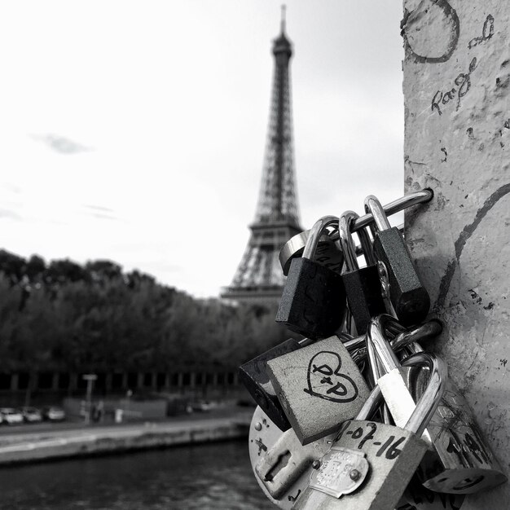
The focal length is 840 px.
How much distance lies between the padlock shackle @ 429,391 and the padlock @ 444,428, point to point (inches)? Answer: 0.8 inches
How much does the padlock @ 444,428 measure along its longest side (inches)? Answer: 3.4 inches
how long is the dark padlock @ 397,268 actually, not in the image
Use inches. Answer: 2.5 inches
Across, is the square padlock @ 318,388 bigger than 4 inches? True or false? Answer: False
